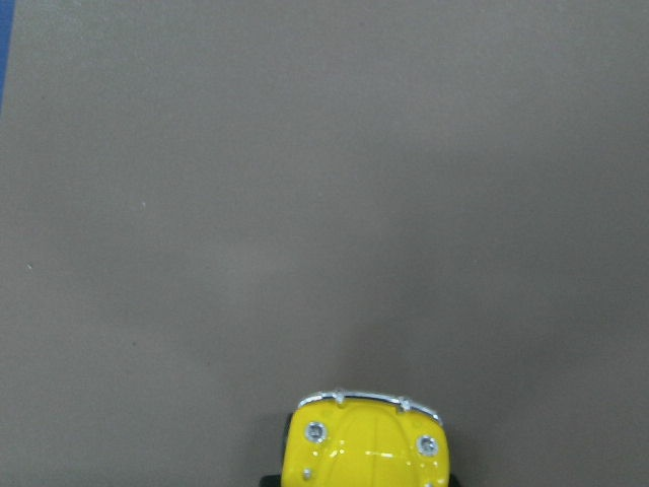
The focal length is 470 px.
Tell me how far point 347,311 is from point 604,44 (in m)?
0.145

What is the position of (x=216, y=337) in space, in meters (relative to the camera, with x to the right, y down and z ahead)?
(-0.040, 0.034, 0.176)

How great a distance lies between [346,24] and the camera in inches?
7.03

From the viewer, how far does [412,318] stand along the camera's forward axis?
17.9cm

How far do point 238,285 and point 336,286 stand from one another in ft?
0.120

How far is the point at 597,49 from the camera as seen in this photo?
7.18 inches

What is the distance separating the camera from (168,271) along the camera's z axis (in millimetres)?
175

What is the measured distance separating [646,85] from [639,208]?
48mm

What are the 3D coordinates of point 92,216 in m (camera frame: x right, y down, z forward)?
(-0.086, -0.011, 0.174)

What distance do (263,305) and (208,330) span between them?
22 millimetres

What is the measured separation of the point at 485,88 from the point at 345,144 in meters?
0.058

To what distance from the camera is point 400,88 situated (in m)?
0.179

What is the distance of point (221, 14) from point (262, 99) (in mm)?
35

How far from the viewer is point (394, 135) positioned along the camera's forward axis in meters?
0.179

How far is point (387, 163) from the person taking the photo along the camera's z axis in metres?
0.179

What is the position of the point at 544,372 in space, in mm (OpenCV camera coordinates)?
(84, 49, 181)

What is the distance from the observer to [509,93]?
181 mm

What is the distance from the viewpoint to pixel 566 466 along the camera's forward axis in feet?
0.593
